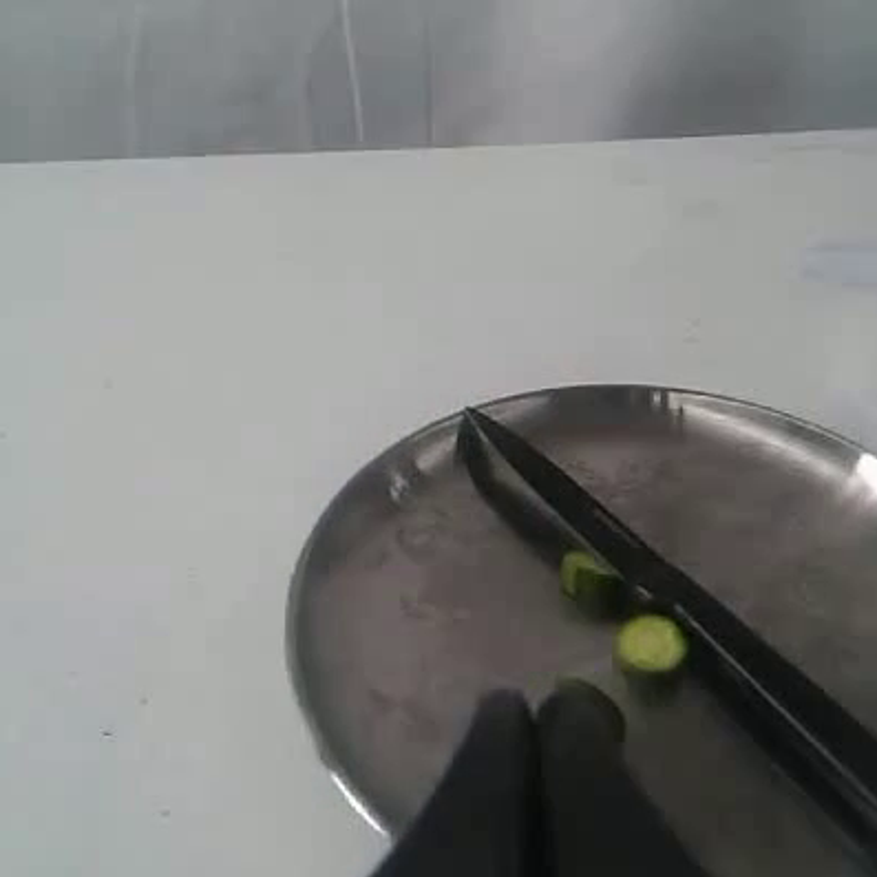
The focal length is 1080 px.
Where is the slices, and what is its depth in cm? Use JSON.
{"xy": [652, 648], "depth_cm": 36.7}
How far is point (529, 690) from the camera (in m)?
0.358
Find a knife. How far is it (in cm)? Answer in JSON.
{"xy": [701, 630], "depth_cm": 36.8}
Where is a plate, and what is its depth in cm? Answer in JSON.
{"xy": [811, 531], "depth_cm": 42.9}
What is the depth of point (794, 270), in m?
0.606
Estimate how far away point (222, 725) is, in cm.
33.8
